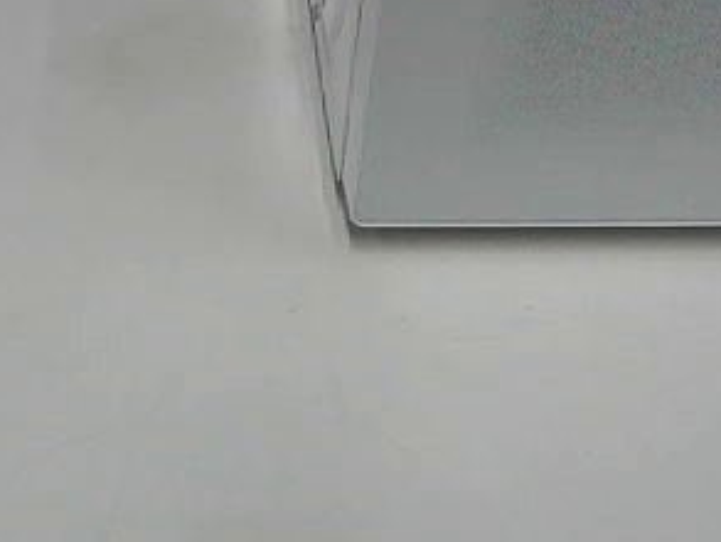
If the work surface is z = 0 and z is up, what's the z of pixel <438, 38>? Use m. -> 0.112 meters.
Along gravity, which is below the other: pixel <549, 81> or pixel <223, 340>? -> Pixel <223, 340>.
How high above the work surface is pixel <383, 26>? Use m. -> 0.117 meters.
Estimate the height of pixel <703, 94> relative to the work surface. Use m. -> 0.082 meters.
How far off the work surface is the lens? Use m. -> 0.366 meters.
